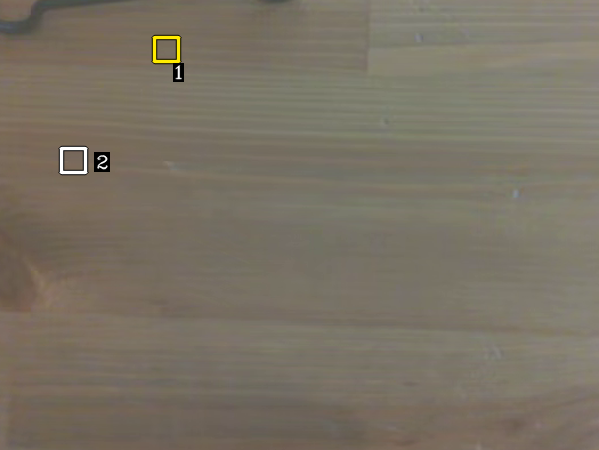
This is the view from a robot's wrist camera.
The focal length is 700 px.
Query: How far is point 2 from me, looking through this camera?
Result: 26.5 cm
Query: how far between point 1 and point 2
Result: 5.4 cm
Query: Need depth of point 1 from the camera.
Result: 26.8 cm
